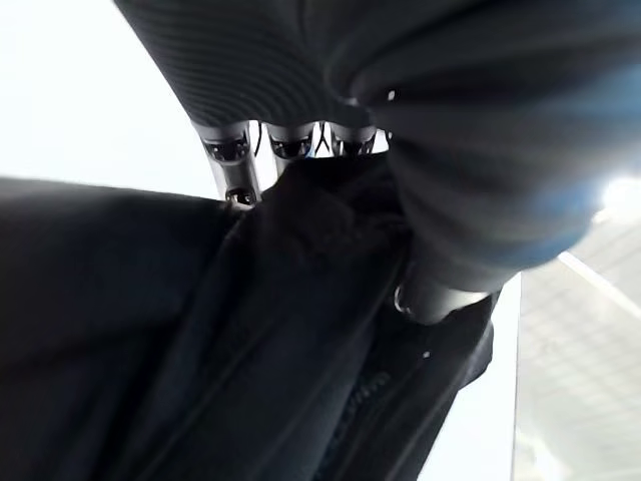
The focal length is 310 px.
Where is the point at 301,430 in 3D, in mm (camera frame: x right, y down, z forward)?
(-6, 40, 73)

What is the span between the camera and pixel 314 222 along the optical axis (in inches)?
3.45

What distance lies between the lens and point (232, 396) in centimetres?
7.2

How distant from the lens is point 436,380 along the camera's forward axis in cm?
8.2

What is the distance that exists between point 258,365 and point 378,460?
0.125 ft

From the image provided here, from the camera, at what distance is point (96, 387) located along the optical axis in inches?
2.62

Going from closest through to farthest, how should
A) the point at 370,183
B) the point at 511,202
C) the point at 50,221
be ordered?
the point at 511,202 < the point at 50,221 < the point at 370,183

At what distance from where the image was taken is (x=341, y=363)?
0.077 m

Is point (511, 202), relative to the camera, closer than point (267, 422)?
Yes

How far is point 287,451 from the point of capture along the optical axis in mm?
71

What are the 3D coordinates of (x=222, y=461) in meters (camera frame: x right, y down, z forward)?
(-0.022, 0.043, 0.067)

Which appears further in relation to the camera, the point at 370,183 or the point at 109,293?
the point at 370,183

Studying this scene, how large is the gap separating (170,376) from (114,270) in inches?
1.08

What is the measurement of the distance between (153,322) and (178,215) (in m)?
0.028

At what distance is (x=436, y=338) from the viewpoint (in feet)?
0.280

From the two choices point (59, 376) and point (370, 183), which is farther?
point (370, 183)

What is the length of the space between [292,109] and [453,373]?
0.076m

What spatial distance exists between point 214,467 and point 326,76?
78 millimetres

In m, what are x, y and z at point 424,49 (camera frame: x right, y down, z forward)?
(0.011, -0.025, 0.037)

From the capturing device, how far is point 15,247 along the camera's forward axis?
0.220 ft

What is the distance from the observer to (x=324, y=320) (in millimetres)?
80

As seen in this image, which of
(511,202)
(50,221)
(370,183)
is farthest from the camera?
(370,183)
